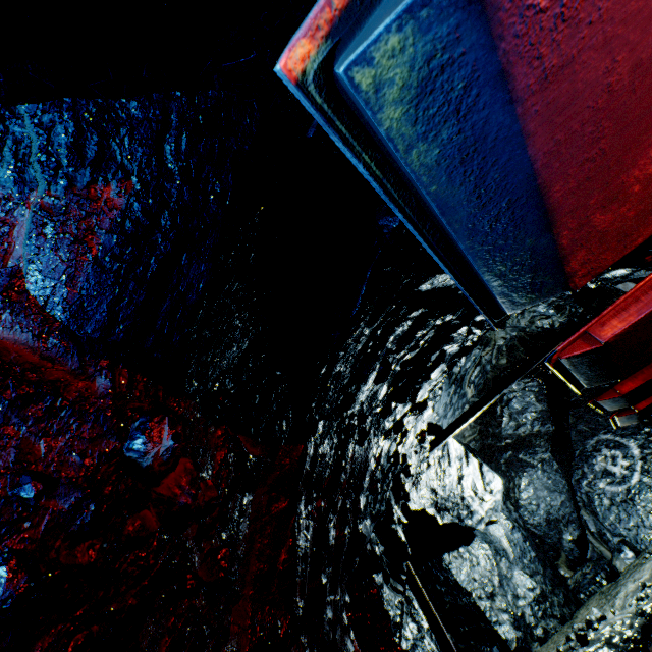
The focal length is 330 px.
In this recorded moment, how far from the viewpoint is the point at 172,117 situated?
1.38 metres

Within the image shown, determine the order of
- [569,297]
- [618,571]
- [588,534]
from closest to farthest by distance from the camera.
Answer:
[569,297]
[618,571]
[588,534]

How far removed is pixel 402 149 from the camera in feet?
3.11

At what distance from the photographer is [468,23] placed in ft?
2.35

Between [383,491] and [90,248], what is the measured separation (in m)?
5.24

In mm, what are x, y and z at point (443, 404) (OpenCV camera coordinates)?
(3449, 2314, 9555)

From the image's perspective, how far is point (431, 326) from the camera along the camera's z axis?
345 cm

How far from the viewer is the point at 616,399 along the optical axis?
190 inches

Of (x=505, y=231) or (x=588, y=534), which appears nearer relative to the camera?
(x=505, y=231)

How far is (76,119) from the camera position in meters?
1.24

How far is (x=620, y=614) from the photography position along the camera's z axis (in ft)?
23.1

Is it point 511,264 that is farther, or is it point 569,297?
point 569,297

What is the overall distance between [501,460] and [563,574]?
12.2 ft

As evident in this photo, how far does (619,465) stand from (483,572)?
579 cm

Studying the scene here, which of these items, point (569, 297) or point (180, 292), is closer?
point (180, 292)

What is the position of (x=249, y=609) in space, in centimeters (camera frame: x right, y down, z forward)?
(-58, 215, 247)

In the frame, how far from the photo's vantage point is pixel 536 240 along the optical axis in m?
1.34

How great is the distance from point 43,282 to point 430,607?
7.56 m

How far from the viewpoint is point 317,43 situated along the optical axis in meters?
0.75

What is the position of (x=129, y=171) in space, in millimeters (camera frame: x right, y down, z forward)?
(-810, -638, 1347)

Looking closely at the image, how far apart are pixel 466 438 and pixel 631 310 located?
12.5 m

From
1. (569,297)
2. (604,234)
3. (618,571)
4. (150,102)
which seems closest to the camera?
(150,102)

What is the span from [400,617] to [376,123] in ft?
23.5
